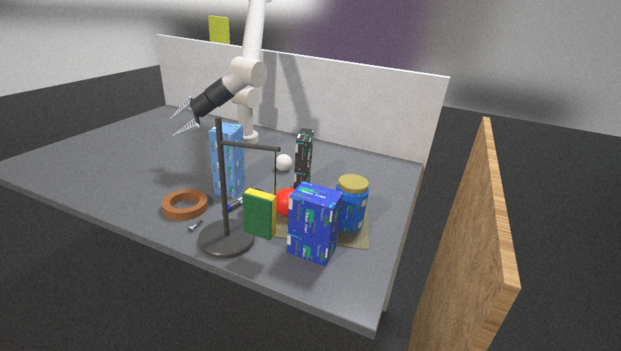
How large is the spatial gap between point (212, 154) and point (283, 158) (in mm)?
252

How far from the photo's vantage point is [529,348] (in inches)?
58.67

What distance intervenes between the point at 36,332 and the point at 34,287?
29.0 centimetres

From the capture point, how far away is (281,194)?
0.836 metres

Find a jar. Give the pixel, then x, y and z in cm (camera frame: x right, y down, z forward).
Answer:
(352, 202), at (10.0, 6.3, 77.1)

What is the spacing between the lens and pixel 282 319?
1536mm

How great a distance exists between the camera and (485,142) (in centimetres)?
88.3

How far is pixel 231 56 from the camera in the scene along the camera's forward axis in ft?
4.368

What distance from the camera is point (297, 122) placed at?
1.343 m

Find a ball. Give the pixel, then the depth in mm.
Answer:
[283,162], 1049 mm

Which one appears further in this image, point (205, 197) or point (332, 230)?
point (205, 197)

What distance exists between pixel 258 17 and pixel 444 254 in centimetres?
97.5

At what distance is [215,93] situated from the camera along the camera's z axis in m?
0.891

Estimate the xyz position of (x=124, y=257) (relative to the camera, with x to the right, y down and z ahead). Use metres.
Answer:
(-1.033, 0.456, 1.804)

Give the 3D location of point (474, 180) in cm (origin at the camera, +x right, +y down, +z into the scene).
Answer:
(45.3, 1.3, 89.7)

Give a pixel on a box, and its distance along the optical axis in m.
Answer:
(313, 222), 0.675 m

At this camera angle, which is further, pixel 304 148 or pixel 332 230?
pixel 304 148

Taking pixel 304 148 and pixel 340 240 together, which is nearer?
pixel 340 240

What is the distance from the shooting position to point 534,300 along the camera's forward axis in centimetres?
173.4

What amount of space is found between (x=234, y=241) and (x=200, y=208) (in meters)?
0.159
